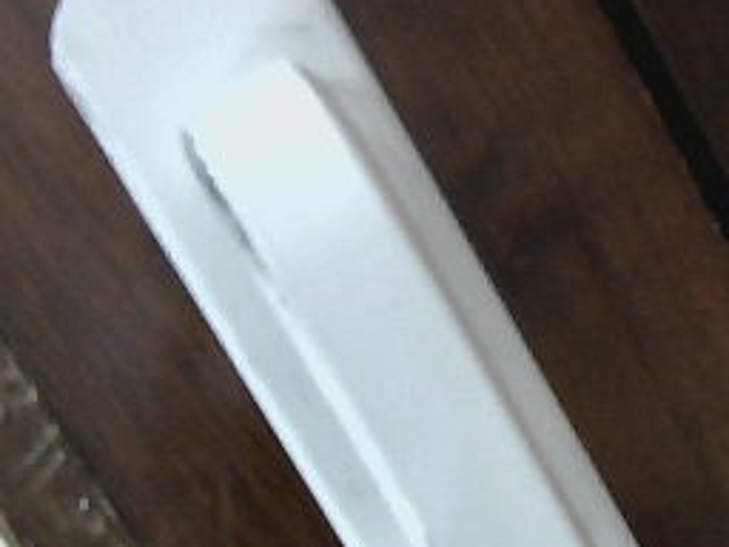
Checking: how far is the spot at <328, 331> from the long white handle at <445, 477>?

About 1.9 centimeters, straight-line.

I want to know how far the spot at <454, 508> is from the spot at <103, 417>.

Roughly 4.8 centimeters.

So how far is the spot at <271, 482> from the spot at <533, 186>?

4.7 centimeters

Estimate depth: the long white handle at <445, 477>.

The depth is 13.3 centimeters.

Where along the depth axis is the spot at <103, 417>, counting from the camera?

That's 16.0 centimeters.

